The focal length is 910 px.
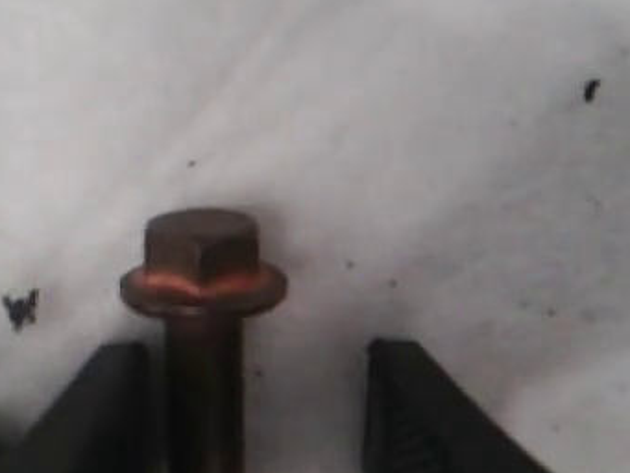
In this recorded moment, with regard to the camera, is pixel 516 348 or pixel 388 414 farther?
pixel 516 348

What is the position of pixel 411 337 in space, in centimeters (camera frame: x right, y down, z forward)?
(1.3, 1.4, 13.2)

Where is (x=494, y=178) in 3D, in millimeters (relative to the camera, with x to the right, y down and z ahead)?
(25, -8, 128)

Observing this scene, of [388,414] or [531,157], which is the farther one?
[531,157]

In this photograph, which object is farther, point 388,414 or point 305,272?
point 305,272

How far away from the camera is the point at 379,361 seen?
0.111 metres

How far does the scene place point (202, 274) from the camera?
0.110m

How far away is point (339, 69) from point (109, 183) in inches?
1.39

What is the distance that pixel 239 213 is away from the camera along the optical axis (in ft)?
0.395

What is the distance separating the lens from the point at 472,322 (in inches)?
5.20

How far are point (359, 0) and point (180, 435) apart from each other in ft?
0.203

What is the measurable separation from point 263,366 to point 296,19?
0.049 metres

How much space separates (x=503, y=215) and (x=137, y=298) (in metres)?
0.052

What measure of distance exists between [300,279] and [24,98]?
0.046 metres

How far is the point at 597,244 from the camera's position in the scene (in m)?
0.131

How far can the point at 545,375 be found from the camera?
0.134 metres

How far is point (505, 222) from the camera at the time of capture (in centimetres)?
12.9

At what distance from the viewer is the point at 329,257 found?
0.129 metres

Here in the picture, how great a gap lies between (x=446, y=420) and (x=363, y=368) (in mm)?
37

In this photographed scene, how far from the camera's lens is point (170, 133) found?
0.124 meters

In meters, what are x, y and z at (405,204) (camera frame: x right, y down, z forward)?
(0.013, -0.005, 0.128)
